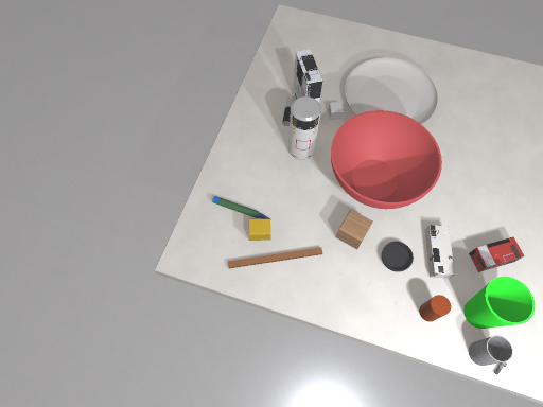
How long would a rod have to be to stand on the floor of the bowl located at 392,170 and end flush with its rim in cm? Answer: about 8.7cm
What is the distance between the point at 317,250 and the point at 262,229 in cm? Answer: about 10.5cm
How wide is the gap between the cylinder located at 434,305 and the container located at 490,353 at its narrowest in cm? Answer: about 6.4cm
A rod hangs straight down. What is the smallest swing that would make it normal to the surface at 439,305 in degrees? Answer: about 1°
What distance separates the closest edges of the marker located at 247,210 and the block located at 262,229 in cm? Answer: about 0.7cm
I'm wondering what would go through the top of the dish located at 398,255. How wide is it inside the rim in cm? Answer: about 5.2cm
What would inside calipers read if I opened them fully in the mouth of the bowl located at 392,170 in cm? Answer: about 18.5cm
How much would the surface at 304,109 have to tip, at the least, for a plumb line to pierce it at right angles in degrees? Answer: about 0°
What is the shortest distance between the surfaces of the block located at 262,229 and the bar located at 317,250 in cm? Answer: about 3.0cm
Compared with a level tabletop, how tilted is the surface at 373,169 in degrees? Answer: about 0°
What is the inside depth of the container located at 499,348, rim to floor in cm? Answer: about 6.0cm
